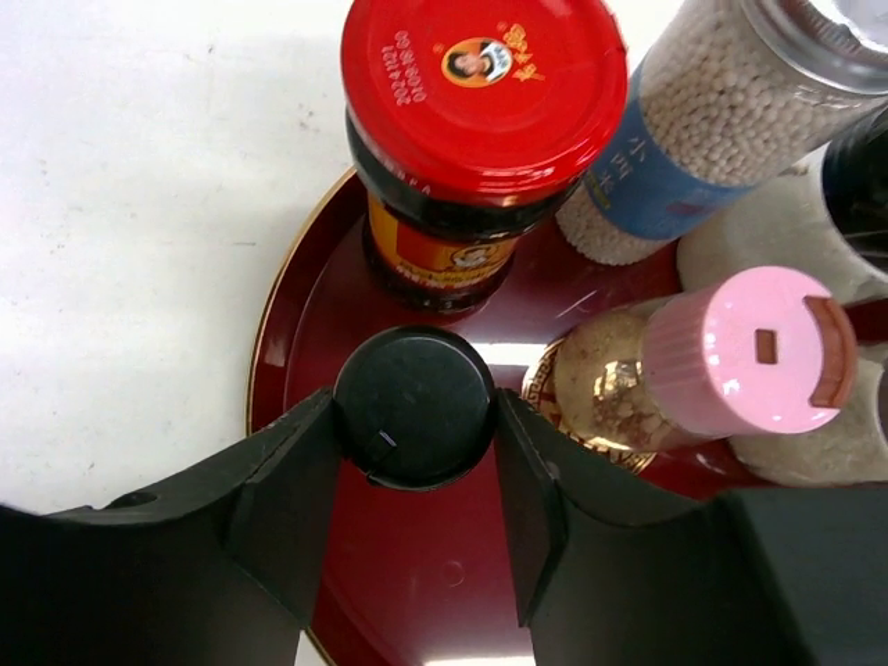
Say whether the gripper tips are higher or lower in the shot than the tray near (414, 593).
In the shot, the gripper tips appear higher than the tray near (414, 593).
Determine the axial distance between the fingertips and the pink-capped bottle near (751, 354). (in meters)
0.007 m ahead.
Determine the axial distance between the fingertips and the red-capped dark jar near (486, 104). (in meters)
0.033 m ahead.
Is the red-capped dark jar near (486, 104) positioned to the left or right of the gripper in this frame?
right
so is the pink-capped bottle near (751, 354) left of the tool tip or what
no
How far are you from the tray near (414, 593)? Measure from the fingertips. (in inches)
4.7 in in a straight line.
